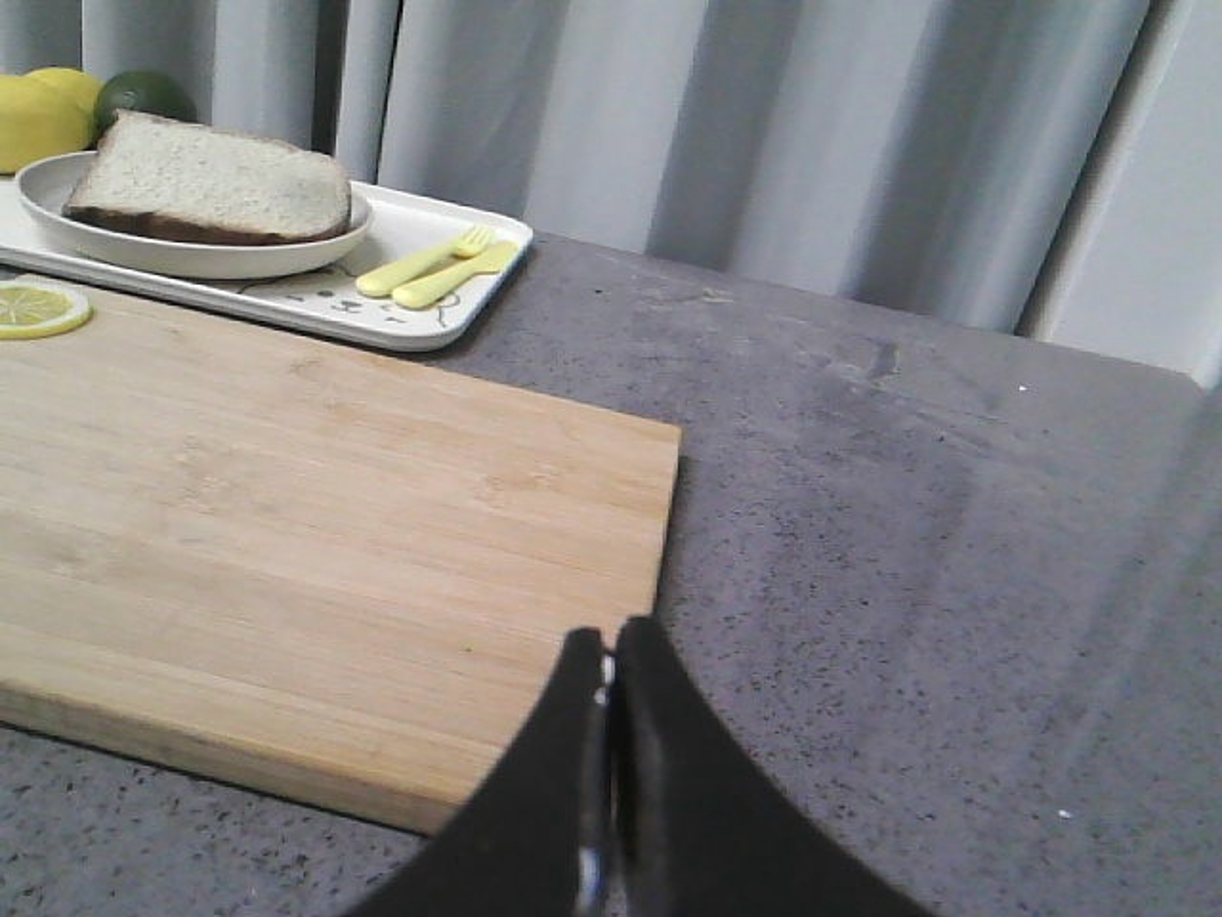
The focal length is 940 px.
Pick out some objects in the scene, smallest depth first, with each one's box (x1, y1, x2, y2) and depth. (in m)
wooden cutting board: [0, 288, 680, 831]; 0.298 m
bread slice: [63, 113, 351, 246]; 0.517 m
white tray: [0, 178, 533, 352]; 0.528 m
white plate: [15, 151, 372, 279]; 0.553 m
yellow plastic fork: [355, 225, 495, 298]; 0.553 m
yellow plastic fork: [391, 241, 519, 309]; 0.557 m
yellow fruit: [25, 67, 103, 115]; 0.651 m

